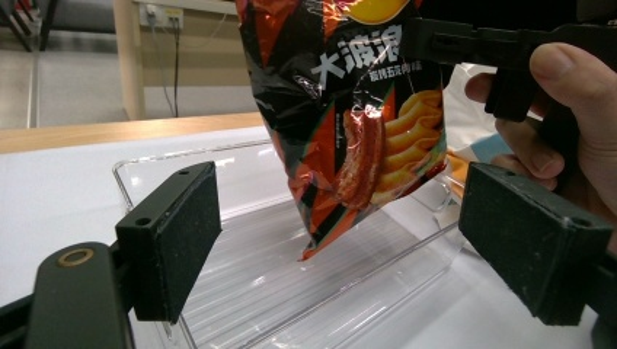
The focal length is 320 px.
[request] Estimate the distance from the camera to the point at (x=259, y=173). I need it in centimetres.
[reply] 32.9 centimetres
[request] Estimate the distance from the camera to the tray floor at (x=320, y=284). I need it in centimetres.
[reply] 26.1 centimetres
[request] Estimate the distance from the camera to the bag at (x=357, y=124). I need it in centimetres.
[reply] 20.3 centimetres
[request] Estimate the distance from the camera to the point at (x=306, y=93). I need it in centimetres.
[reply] 20.1 centimetres
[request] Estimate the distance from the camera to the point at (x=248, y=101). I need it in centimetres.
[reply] 246.0 centimetres
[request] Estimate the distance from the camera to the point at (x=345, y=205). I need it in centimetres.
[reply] 20.8 centimetres
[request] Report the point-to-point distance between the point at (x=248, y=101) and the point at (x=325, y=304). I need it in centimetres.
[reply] 236.5 centimetres
